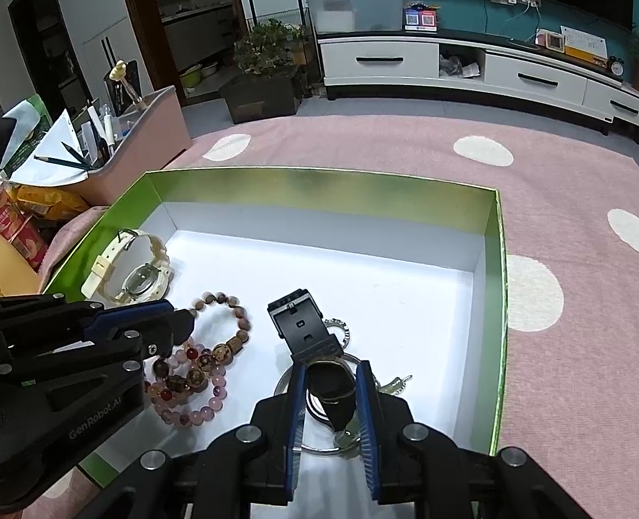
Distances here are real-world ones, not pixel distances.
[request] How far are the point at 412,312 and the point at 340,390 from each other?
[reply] My estimate is 0.091 metres.
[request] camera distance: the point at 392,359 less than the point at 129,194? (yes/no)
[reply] Yes
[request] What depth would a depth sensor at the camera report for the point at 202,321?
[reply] Around 0.220 metres.
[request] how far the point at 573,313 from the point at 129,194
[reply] It comes to 0.358 metres.
